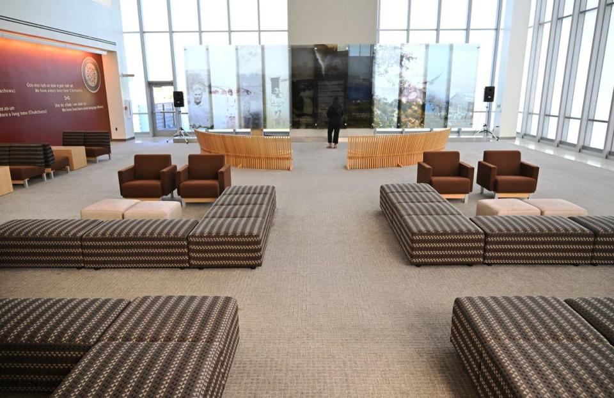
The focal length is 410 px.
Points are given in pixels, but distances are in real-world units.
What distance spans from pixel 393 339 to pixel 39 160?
8958 millimetres

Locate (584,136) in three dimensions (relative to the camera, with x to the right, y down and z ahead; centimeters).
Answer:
(876, -196, 1305)

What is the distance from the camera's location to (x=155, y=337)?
8.57 ft

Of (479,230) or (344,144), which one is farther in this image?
(344,144)

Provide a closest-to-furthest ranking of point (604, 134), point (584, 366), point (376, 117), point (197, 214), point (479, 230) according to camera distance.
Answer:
point (584, 366) → point (479, 230) → point (197, 214) → point (604, 134) → point (376, 117)

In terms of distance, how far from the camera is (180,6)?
54.9 ft

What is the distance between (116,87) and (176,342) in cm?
1558

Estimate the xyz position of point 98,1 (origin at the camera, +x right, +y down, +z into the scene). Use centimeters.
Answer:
(-743, -702, 1473)

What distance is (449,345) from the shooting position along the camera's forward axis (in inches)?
128

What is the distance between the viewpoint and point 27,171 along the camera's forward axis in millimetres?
8703

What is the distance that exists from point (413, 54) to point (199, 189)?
1153 centimetres

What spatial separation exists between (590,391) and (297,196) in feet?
19.5

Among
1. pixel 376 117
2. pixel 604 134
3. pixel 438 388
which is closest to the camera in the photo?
pixel 438 388

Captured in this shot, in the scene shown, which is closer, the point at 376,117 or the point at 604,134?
the point at 604,134

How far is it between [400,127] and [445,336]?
1342 cm

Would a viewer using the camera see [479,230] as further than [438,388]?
Yes

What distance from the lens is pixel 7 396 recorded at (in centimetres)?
276

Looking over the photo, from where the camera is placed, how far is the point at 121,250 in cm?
466

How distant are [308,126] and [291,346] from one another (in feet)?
43.1

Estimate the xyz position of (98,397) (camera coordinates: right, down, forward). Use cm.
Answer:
(-106, 101, 211)

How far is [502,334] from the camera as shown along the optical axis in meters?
2.61

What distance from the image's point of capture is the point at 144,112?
18047mm

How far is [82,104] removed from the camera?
47.0ft
